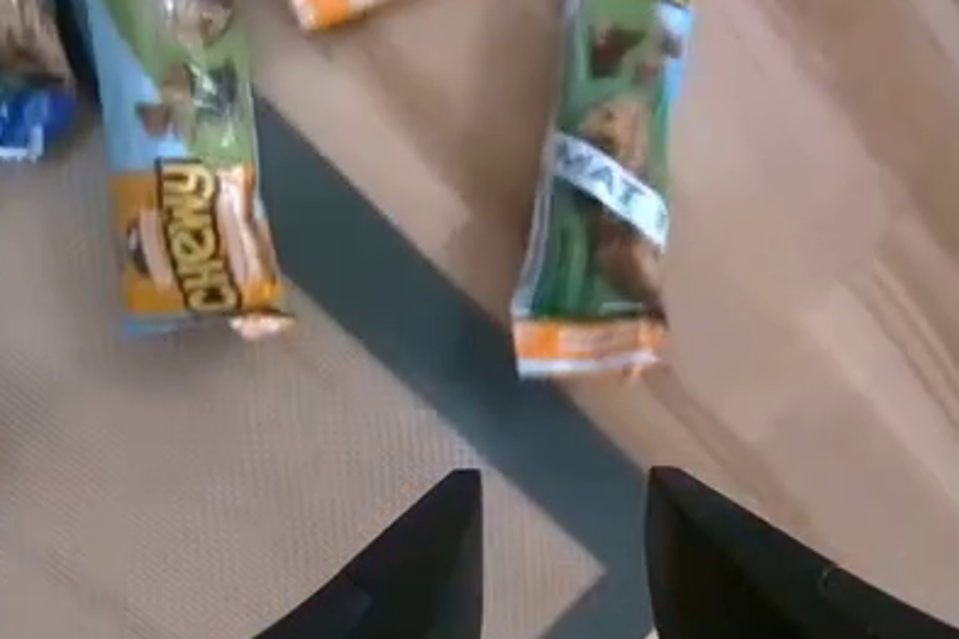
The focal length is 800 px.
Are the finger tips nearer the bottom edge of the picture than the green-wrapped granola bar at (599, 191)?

Yes.

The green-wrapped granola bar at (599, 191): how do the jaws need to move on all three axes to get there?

1.5 cm right, 2.9 cm up, 8.9 cm forward.

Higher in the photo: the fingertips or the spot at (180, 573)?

The fingertips.

